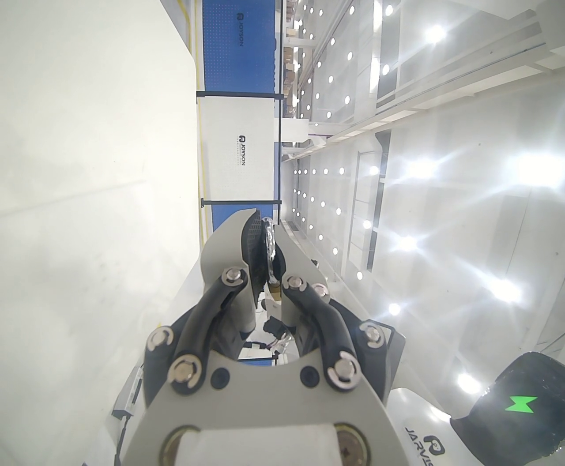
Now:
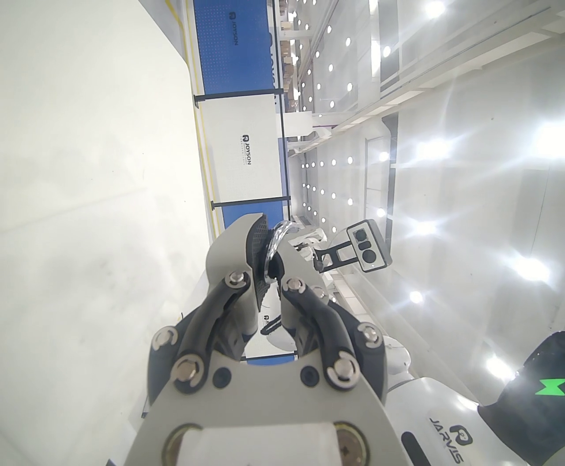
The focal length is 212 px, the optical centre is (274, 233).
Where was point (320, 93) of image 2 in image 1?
[318, 102]
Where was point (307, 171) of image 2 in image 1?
[299, 178]
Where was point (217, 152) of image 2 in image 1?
[212, 150]
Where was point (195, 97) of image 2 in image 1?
[197, 93]
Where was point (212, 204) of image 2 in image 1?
[202, 202]
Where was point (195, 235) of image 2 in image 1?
[187, 232]
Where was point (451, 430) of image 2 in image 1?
[425, 439]
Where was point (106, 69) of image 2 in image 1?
[117, 58]
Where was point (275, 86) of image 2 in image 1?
[276, 91]
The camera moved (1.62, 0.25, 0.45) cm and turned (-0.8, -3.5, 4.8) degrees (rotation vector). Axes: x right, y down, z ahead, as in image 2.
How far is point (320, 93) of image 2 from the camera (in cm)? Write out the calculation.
Match in image 1: (318, 102)
Lens distortion: small
With the camera's turn undone = (318, 102) rotated by (0.8, 3.5, -4.8) degrees = (321, 92)
Parallax in x = 321 - 320 = 1 px, too small to triangulate
Depth by eye: about 719.5 cm
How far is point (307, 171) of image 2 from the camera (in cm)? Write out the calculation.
Match in image 1: (299, 178)
Lens distortion: small
With the camera's turn undone = (299, 178) rotated by (0.8, 3.5, -4.8) degrees = (307, 172)
Parallax in y = 172 - 171 = 1 px, too small to triangulate
Depth by eye: about 813.8 cm
